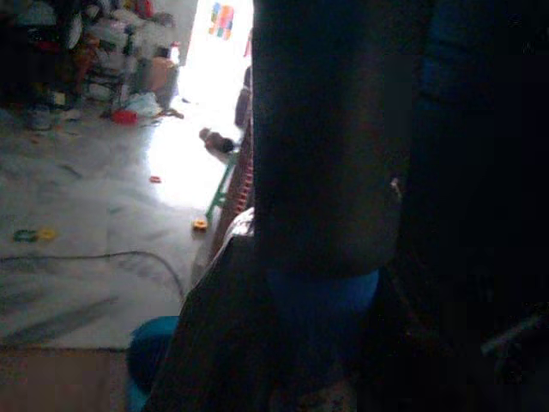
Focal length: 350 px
closer one (the blue shaft at (322, 309), the spot at pixel (99, 370))	The blue shaft at (322, 309)
lens-to-spot at pixel (286, 280) distance	2.5in
closer: the spot at pixel (298, 339) or the spot at pixel (47, 347)	The spot at pixel (298, 339)
distance camera to the spot at pixel (313, 370)	2.7in
lens-to-spot at pixel (39, 342) distance	38.1in
